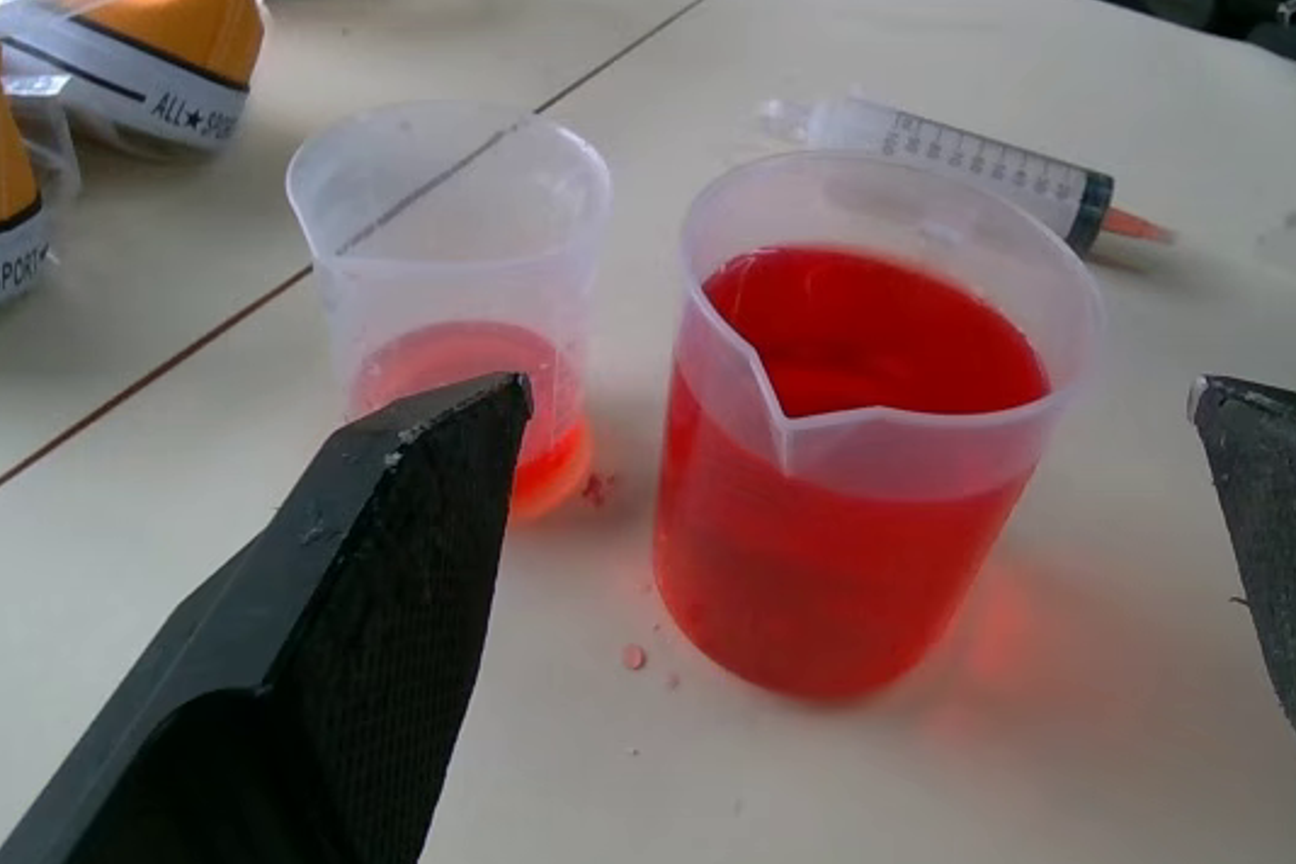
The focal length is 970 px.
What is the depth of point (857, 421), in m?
0.170
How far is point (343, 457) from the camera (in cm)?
7.5
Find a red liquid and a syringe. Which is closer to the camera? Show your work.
Red liquid: at (809, 588), depth: about 20.6 cm
Syringe: at (1069, 197), depth: about 40.1 cm
Comparison: 20.6 < 40.1
Closer to the camera: red liquid
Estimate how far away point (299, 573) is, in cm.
6.2
